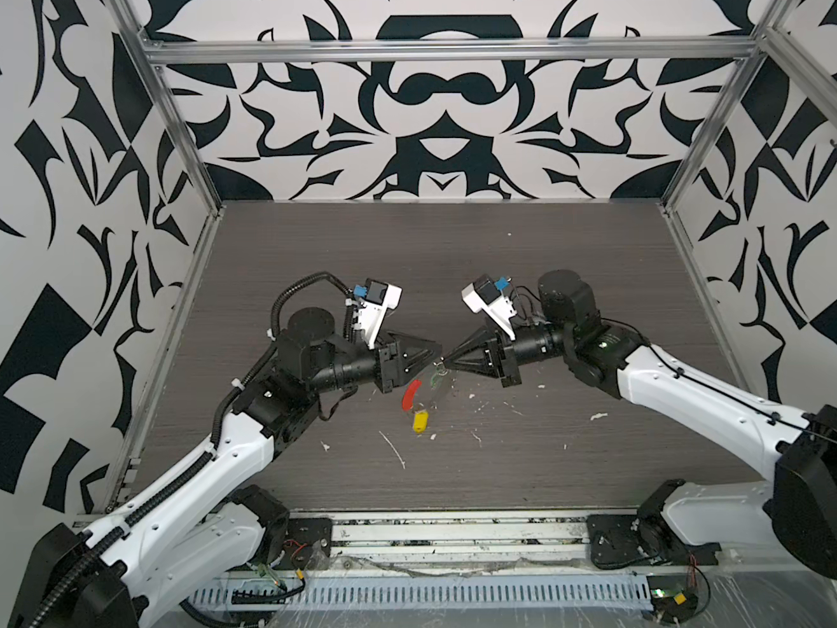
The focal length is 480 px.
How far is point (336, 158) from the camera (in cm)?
116.8
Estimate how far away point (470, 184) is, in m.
1.243
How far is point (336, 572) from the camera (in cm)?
72.7
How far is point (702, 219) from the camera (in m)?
1.123
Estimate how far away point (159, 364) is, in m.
1.002
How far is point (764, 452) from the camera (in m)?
0.449
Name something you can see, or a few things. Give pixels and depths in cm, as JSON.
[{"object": "aluminium base rail", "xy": [356, 536], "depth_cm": 76.6}, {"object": "white slotted cable duct", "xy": [313, 593], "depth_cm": 71.2}]
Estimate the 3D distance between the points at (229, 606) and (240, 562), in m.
0.156
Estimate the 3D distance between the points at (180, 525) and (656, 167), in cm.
118.8
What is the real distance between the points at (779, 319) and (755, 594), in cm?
46.0
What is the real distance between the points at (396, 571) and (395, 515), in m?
0.076
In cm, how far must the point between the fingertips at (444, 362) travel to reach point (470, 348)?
4.9
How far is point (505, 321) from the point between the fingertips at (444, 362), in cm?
10.7
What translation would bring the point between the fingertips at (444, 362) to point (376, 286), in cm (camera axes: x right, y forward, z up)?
-9.5, -4.9, 11.4
